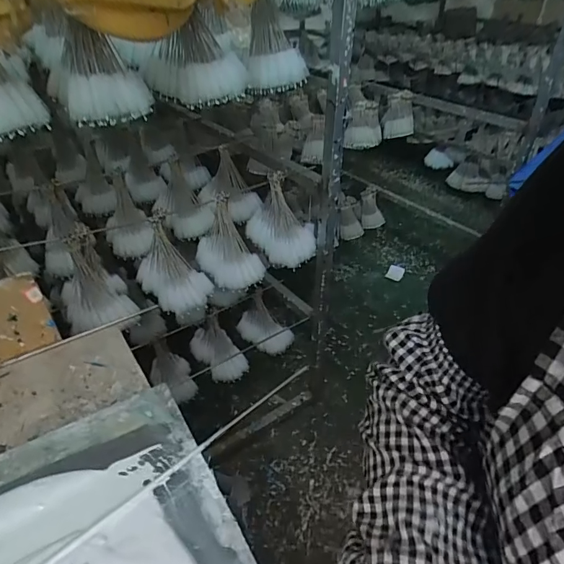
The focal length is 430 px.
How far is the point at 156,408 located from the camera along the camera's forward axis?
0.518 meters

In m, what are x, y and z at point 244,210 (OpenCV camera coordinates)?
(-0.097, -0.185, 1.115)

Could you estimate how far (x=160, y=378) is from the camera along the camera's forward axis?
3.633 ft

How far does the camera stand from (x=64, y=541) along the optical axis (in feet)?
1.303

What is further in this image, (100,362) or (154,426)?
(100,362)

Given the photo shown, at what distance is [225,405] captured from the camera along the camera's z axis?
1324mm

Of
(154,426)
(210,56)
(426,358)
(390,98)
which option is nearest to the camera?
(426,358)

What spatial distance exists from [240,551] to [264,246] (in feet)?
2.382

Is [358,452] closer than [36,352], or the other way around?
[36,352]

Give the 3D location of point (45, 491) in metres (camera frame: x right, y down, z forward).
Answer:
(-0.237, 0.210, 0.433)

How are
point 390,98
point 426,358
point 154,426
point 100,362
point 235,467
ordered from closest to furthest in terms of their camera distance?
point 426,358 < point 154,426 < point 100,362 < point 235,467 < point 390,98

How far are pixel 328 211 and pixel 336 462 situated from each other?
0.695m

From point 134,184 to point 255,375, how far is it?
663 millimetres

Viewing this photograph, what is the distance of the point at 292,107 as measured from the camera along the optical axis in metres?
1.410

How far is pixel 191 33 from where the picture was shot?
0.650m

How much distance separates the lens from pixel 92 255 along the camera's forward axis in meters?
0.795

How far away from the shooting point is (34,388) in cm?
54.8

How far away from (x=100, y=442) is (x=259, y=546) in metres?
0.711

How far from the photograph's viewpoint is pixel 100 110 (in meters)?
0.566

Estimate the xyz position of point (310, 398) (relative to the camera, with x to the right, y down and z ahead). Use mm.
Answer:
(85, 349, 1298)

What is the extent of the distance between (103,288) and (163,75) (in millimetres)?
394

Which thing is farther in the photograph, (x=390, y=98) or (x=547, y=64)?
(x=547, y=64)

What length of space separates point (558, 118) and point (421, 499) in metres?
2.286
